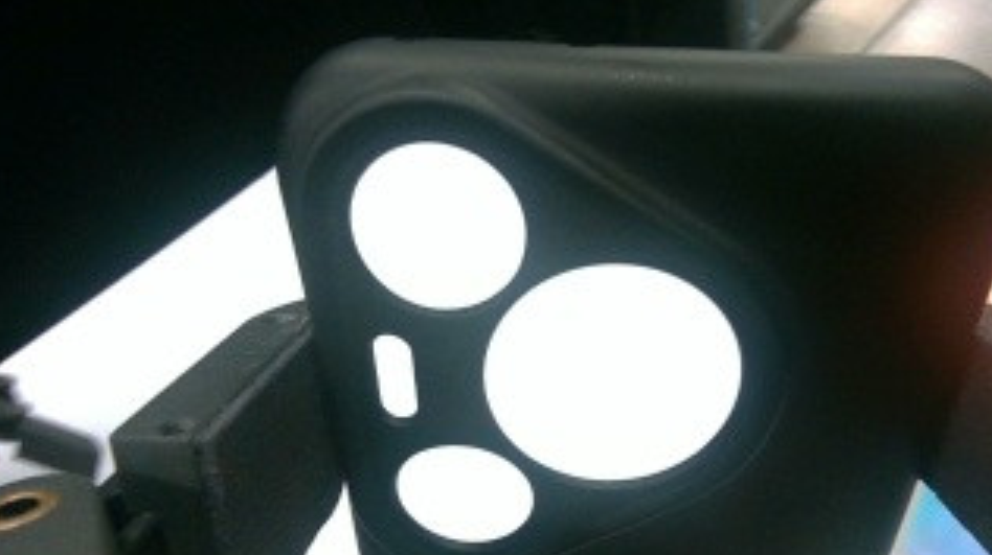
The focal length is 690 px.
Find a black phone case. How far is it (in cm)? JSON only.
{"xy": [792, 180], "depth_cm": 7.2}
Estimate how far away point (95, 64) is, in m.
0.85
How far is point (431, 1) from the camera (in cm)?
141.0
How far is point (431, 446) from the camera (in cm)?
8.6
